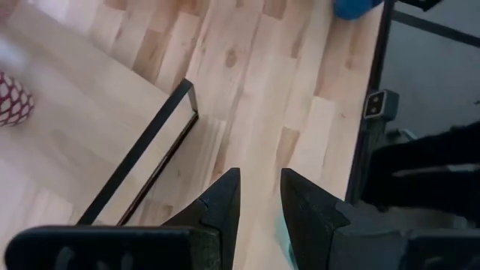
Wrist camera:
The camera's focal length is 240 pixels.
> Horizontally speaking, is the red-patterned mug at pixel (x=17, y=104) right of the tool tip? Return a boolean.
false
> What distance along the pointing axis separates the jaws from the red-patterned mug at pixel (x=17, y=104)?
0.203 metres
